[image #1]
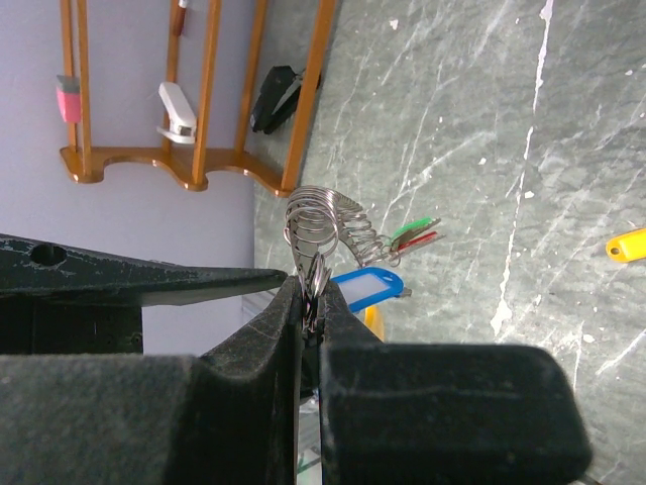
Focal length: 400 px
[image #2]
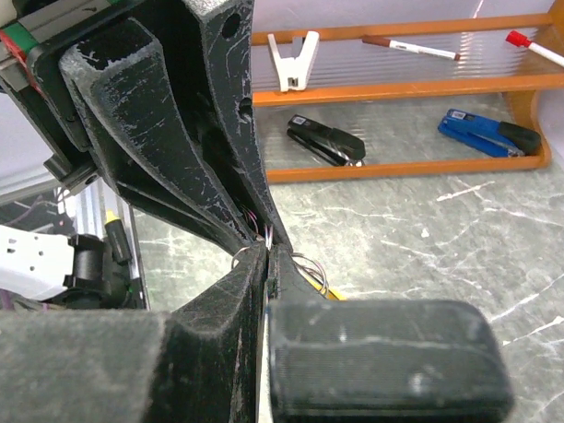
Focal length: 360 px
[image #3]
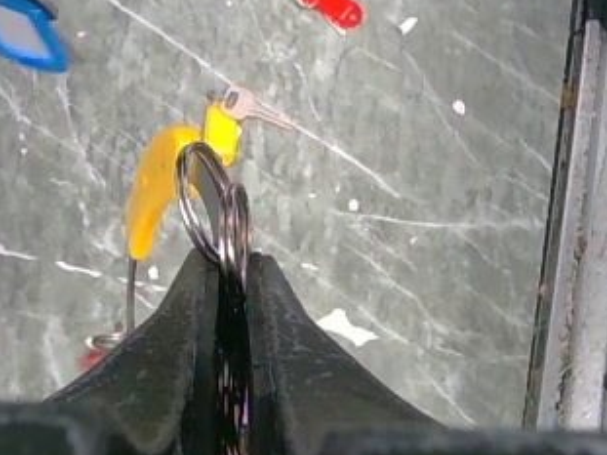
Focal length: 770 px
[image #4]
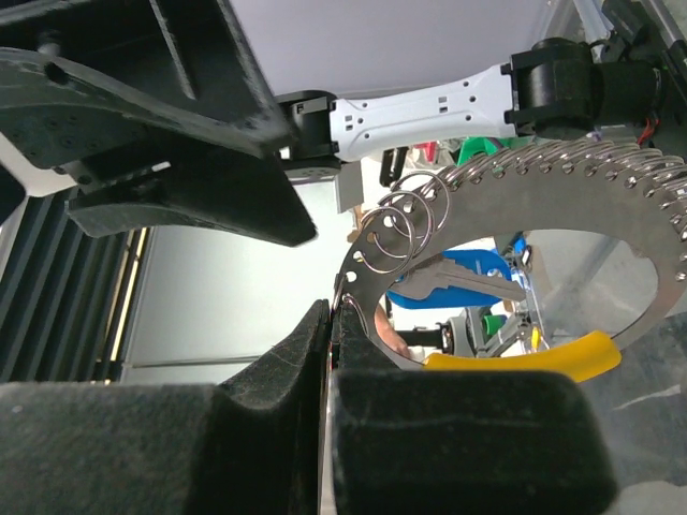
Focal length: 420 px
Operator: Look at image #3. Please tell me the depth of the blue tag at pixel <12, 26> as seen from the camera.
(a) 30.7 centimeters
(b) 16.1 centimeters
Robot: (b) 16.1 centimeters
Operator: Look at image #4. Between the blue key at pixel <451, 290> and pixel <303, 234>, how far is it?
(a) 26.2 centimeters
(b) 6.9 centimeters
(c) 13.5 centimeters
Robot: (b) 6.9 centimeters
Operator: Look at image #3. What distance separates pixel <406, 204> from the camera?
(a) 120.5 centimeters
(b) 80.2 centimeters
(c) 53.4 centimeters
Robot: (c) 53.4 centimeters
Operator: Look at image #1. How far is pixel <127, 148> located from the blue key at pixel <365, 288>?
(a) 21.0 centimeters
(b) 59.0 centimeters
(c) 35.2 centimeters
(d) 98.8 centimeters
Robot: (b) 59.0 centimeters
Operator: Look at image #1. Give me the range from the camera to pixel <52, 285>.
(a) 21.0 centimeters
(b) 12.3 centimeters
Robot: (b) 12.3 centimeters
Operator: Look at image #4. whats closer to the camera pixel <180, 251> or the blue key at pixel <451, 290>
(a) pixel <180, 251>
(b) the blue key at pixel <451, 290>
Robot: (b) the blue key at pixel <451, 290>
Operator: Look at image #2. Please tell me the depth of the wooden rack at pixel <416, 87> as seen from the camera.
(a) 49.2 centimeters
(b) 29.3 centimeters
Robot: (a) 49.2 centimeters
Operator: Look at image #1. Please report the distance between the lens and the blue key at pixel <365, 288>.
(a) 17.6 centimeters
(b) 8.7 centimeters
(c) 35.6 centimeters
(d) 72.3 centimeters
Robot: (a) 17.6 centimeters
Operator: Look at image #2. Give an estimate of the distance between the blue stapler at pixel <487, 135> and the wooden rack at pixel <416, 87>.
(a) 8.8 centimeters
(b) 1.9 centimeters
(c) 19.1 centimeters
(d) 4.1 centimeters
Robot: (c) 19.1 centimeters
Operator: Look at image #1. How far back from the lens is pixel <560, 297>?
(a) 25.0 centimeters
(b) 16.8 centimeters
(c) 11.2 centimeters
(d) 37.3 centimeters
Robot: (d) 37.3 centimeters
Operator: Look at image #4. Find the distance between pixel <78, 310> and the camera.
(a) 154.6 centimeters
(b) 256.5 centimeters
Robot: (b) 256.5 centimeters
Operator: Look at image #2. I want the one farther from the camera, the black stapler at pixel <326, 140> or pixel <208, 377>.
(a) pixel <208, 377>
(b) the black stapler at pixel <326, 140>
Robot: (b) the black stapler at pixel <326, 140>
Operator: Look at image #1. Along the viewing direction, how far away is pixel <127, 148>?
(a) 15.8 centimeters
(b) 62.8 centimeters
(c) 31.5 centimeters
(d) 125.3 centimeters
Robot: (b) 62.8 centimeters
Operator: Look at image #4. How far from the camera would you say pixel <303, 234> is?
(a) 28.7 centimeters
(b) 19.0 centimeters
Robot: (b) 19.0 centimeters
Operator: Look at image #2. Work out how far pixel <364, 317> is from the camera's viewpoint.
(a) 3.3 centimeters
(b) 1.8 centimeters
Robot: (a) 3.3 centimeters
